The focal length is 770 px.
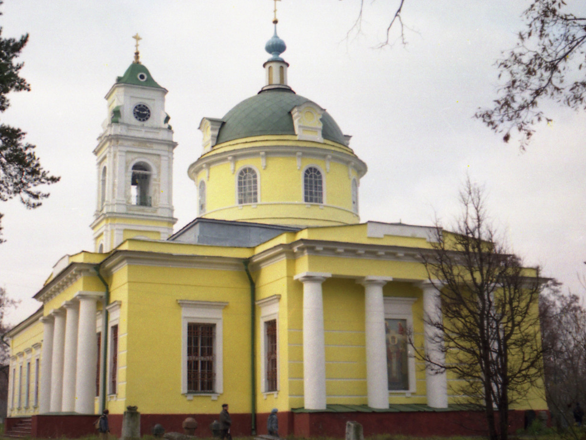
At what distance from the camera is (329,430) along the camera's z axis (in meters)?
21.1

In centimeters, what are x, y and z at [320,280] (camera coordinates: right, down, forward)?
(77, 175, 2230)

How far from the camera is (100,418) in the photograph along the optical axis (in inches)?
893

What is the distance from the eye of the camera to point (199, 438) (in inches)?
832

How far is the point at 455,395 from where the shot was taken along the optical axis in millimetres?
24273

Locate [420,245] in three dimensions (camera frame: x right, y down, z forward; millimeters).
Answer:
(3948, 783, 24140)

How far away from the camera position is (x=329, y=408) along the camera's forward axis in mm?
21772

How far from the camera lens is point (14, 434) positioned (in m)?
27.8

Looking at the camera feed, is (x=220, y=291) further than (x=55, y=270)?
No

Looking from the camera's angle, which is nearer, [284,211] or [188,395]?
[188,395]

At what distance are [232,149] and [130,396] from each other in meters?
11.0

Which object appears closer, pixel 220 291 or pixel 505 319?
pixel 505 319

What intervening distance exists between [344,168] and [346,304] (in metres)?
8.00

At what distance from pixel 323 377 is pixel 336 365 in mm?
1222

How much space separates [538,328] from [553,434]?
7.85m

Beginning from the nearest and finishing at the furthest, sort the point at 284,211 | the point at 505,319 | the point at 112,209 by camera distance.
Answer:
the point at 505,319 < the point at 284,211 < the point at 112,209

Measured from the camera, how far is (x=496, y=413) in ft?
77.4

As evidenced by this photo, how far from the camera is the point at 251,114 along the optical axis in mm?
30567

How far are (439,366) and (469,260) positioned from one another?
3525 mm

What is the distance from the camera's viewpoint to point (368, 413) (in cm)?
2187

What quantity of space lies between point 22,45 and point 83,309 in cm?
1248

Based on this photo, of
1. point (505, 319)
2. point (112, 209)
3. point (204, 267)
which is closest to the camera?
point (505, 319)

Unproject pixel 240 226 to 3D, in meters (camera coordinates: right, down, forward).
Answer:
(-1.87, 0.23, 27.41)
